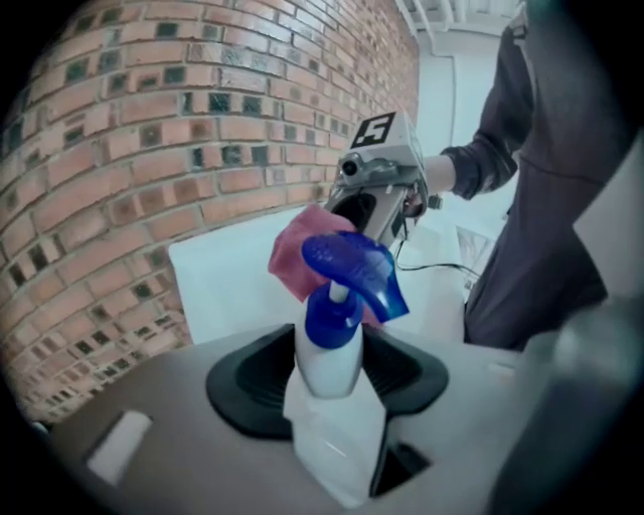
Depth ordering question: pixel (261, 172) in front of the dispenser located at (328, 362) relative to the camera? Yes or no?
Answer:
no
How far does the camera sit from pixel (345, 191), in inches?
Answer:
7.1
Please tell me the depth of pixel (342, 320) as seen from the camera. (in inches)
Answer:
2.7
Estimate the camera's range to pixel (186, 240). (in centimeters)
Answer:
27.4
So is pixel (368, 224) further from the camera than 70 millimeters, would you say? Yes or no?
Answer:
yes
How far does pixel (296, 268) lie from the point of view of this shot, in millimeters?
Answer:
106
